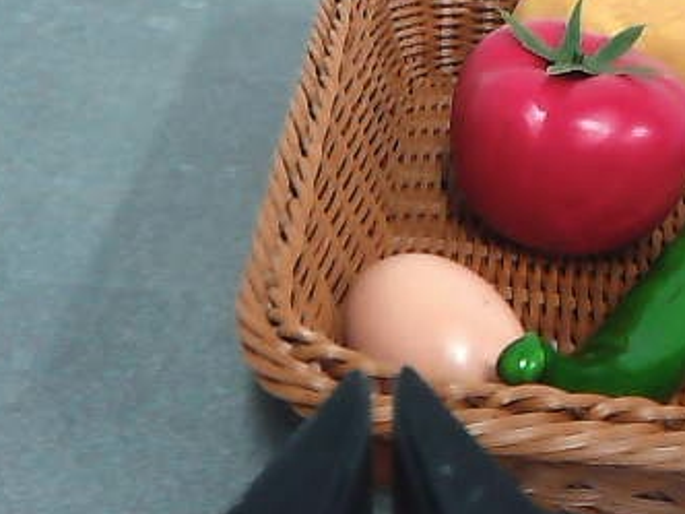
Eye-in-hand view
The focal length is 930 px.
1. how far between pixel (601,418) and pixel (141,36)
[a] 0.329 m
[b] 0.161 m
a
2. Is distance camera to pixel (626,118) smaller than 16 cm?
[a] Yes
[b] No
b
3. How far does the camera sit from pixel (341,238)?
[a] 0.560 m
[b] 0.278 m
b
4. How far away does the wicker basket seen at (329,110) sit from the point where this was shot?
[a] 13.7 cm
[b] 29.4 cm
b
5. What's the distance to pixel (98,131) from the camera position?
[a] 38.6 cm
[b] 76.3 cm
a
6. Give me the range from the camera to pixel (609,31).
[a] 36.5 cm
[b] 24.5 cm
a
